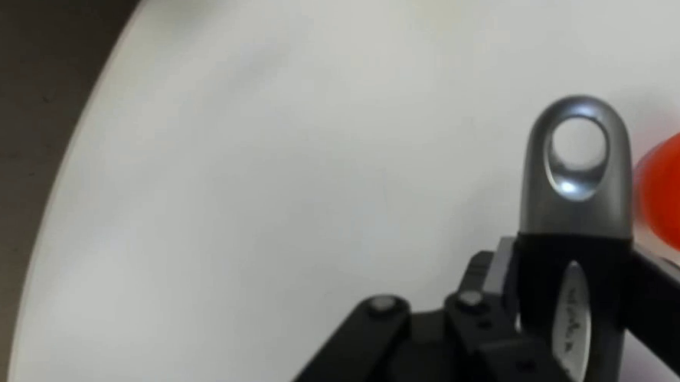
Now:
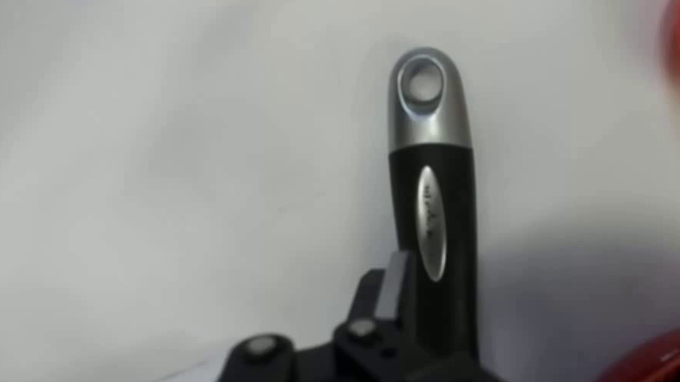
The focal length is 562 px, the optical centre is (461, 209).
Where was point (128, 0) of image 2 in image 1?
[237, 128]
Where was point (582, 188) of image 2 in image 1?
hidden
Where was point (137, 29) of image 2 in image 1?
[240, 149]
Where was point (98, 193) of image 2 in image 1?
[185, 269]
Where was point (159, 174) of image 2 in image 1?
[236, 259]
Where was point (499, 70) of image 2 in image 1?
[507, 204]
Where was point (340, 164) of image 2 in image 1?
[378, 262]
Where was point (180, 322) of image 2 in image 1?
[231, 377]
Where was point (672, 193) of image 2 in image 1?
hidden
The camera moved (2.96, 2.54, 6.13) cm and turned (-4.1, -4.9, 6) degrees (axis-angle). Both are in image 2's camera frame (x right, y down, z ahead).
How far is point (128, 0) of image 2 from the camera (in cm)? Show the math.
Same point in image 1: (237, 128)
Lens distortion: small
With the camera's turn undone = (237, 128) rotated by (4.1, 4.9, -6) degrees = (280, 111)
Disparity in x = 280 - 128 = 152 px
Pixels from centre = 280 - 461 = -181 px
Depth = (focal length * move right - pixels from centre * move ahead) / disparity = (562 * 2.96 - (-181) * 6.13) / 152 = (1663.52 - (-1109.53)) / 152 = 2773.05 / 152 = 18.2 cm
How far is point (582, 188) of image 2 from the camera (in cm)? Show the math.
Same point in image 1: hidden, so can't triangulate
Estimated depth: about 21.9 cm
